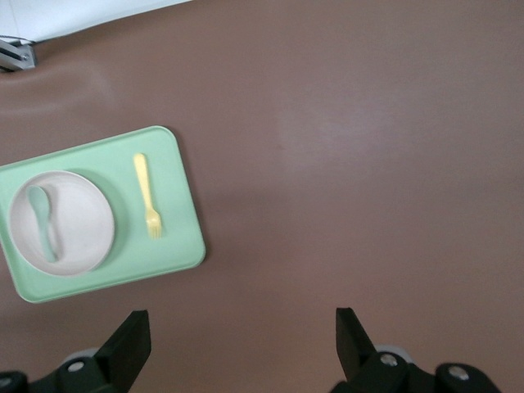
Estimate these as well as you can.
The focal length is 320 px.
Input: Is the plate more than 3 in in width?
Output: Yes
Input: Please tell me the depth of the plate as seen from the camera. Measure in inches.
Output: 23.3 in
